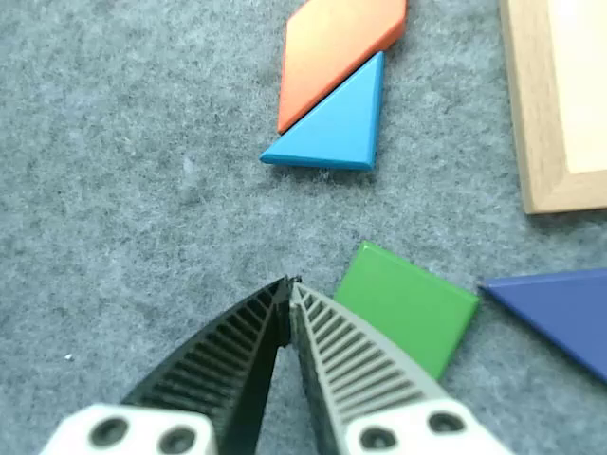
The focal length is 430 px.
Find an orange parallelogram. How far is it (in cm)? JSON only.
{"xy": [334, 35], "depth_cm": 12.6}
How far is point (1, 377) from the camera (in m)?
0.151
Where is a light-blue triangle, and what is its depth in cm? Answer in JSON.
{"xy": [336, 135], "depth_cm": 12.5}
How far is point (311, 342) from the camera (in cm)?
9.8
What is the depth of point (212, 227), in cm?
13.9
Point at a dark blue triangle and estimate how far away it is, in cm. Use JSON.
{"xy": [563, 305], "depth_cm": 11.2}
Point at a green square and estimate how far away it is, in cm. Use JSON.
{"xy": [424, 313], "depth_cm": 11.8}
